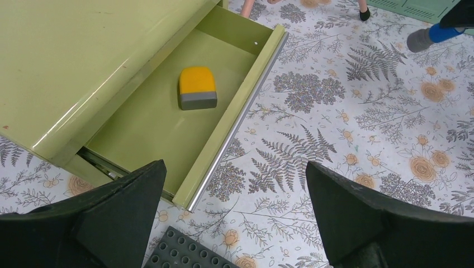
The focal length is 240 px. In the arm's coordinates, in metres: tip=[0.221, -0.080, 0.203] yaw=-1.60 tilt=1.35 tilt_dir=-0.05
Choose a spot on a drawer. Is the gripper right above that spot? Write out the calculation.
Drawer: at (152, 131)
Going straight down, the gripper lands at: (224, 216)
Error right in the picture ≈ -0.088 m
Error up in the picture ≈ 0.080 m
Picture right, in the arm's axes = (cos(yaw), sin(yaw)) = (cos(-1.60), sin(-1.60)) = (-0.029, -1.000)
Picture up, in the arm's axes = (-sin(yaw), cos(yaw)) = (1.000, -0.029)
Move = error right × picture right + error up × picture up = -0.088 × (-0.029, -1.000) + 0.080 × (1.000, -0.029) = (0.083, 0.086) m
Target = tip + move = (0.221, -0.080) + (0.083, 0.086) = (0.304, 0.006) m
Length of the move = √(0.083² + 0.086²) = 0.120 m
Lined up (within 0.02 m)? 0.120 ≥ 0.02, so no
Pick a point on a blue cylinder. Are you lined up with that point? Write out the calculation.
Blue cylinder: at (440, 33)
Going straight down, the gripper lands at: (224, 216)
Error right in the picture ≈ 0.294 m
Error up in the picture ≈ 0.231 m
Picture right, in the arm's axes = (cos(yaw), sin(yaw)) = (cos(-1.60), sin(-1.60)) = (-0.029, -1.000)
Picture up, in the arm's axes = (-sin(yaw), cos(yaw)) = (1.000, -0.029)
Move = error right × picture right + error up × picture up = 0.294 × (-0.029, -1.000) + 0.231 × (1.000, -0.029) = (0.222, -0.301) m
Target = tip + move = (0.221, -0.080) + (0.222, -0.301) = (0.443, -0.381) m
Length of the move = √(0.222² + (-0.301)²) = 0.374 m
Lined up (within 0.02 m)? 0.374 ≥ 0.02, so no
